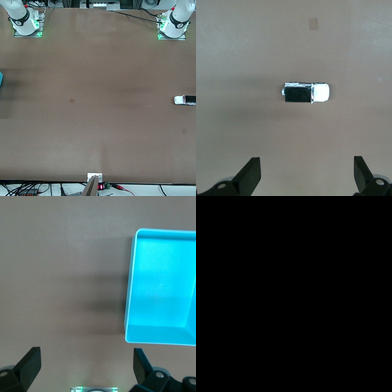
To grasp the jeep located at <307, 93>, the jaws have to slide left.
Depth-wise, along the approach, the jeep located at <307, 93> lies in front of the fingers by 26.9 cm.
